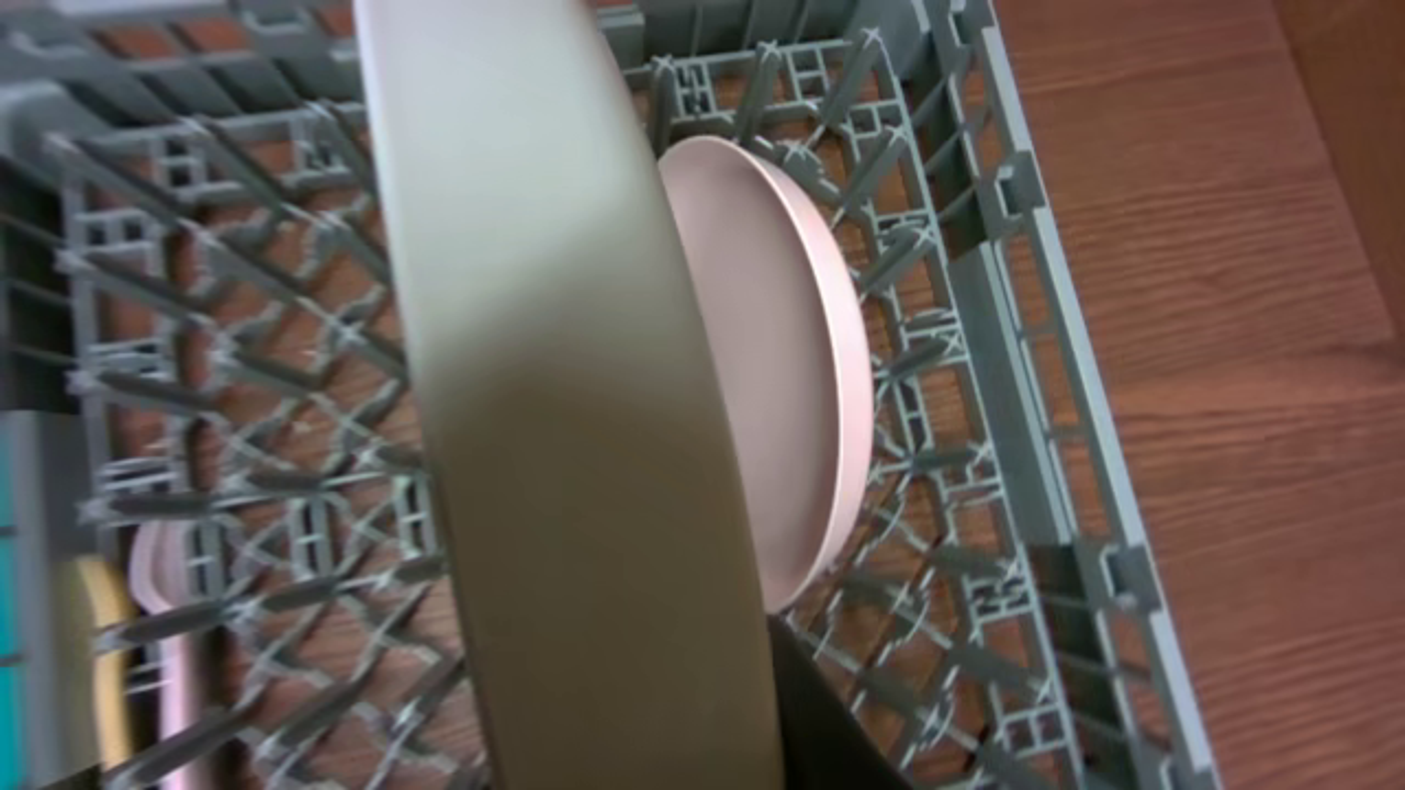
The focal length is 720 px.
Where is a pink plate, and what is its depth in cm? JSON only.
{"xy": [813, 481], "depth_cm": 23.3}
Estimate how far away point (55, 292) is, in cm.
34.6
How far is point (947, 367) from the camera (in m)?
0.407
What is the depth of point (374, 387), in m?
0.376
